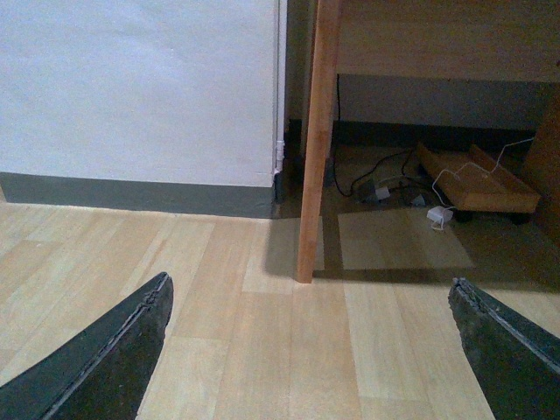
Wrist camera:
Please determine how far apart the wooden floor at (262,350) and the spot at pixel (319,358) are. Approximately 11.0 cm.
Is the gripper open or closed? The gripper is open.
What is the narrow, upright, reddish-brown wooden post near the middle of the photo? It is a leg of a desk or table.
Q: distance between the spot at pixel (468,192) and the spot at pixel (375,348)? Approximately 64.6 cm.
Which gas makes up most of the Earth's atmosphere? Nitrogen makes up most of the Earth's atmosphere.
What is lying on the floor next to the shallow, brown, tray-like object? Cables and plugs.
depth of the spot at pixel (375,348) Approximately 68.3 cm.
